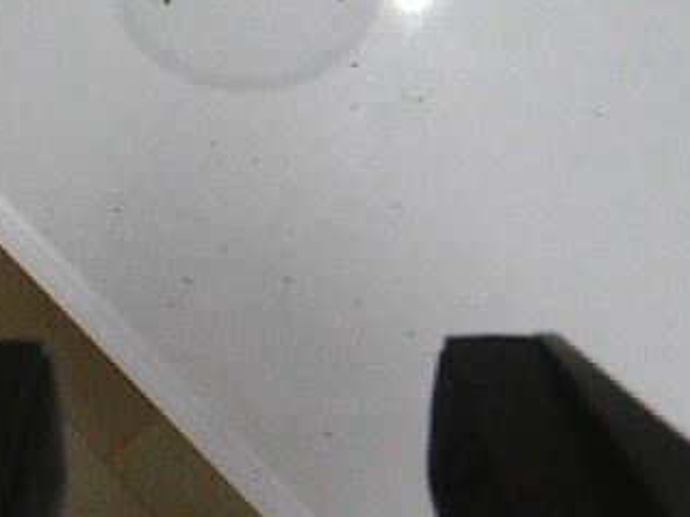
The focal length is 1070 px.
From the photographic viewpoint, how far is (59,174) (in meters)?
0.319

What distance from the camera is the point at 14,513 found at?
9.0 centimetres

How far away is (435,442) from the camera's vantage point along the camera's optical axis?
11.8cm

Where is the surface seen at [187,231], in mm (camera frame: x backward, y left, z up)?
(-320, 47, 8)

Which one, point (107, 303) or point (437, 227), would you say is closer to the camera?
point (107, 303)

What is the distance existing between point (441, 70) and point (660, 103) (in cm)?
7.1

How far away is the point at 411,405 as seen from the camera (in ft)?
1.034

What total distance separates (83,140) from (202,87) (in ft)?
0.137

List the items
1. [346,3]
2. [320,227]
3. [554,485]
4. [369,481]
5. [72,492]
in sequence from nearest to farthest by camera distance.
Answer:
[554,485]
[369,481]
[320,227]
[346,3]
[72,492]

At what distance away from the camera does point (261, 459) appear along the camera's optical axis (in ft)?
0.999

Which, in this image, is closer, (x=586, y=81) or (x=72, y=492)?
(x=586, y=81)

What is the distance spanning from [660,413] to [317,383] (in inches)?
3.84

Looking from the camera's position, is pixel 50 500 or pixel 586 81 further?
pixel 586 81

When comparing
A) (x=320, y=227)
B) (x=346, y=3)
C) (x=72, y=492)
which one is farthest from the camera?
(x=72, y=492)

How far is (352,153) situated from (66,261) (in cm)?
9.5

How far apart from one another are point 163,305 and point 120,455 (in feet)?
2.544

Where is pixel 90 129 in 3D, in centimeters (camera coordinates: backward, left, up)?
(-32.5, 7.9, 4.0)

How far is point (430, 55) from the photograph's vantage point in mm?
350

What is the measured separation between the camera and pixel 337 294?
0.322m

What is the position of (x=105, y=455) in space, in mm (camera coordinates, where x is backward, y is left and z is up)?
(-1048, 233, -190)

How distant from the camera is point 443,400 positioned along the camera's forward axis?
4.41 inches

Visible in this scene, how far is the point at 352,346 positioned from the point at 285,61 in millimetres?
94

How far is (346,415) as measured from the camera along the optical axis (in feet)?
1.021
